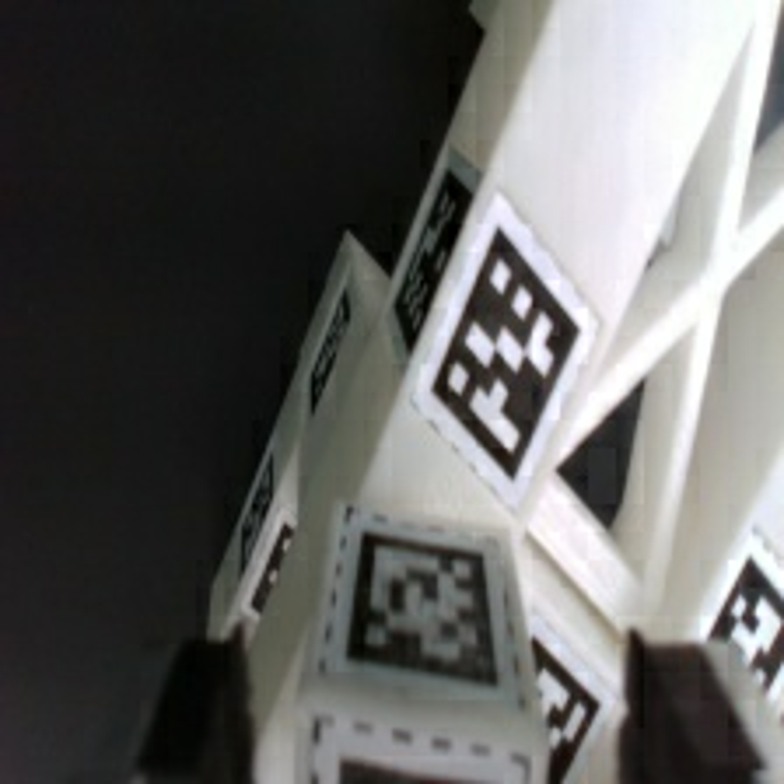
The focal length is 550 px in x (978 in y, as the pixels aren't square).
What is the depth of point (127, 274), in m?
0.182
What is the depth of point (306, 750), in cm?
6.5
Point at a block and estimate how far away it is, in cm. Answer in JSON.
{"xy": [421, 666], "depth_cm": 7.0}
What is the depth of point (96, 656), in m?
0.207
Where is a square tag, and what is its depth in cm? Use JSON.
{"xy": [512, 337], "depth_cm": 9.5}
